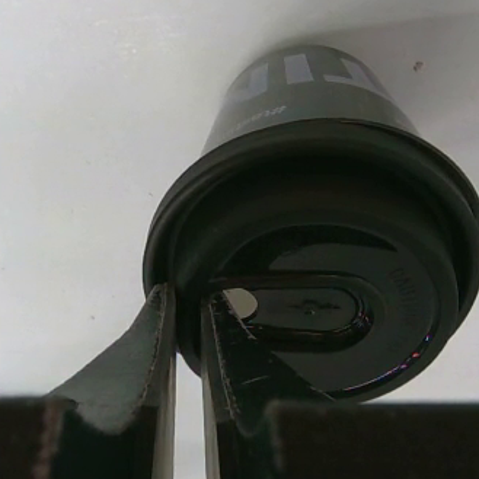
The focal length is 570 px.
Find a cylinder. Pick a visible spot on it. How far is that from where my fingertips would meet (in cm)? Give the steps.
Where the fingertips would meet: pixel (189, 292), depth ≈ 14.9 cm
Cylinder: pixel (338, 232), depth ≈ 13.5 cm
Ahead = object depth - fingertip depth = 13.5 - 14.9 = -1.4 cm
Right of the fingertips ≈ 3.5 cm
Down from the fingertips ≈ -1.6 cm
Total distance = √(ahead² + right² + down²) = √((-1.4)² + 3.5² + (-1.6)²) = 4.1 cm
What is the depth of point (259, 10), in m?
0.21
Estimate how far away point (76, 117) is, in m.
0.25
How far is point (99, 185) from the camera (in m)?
0.27
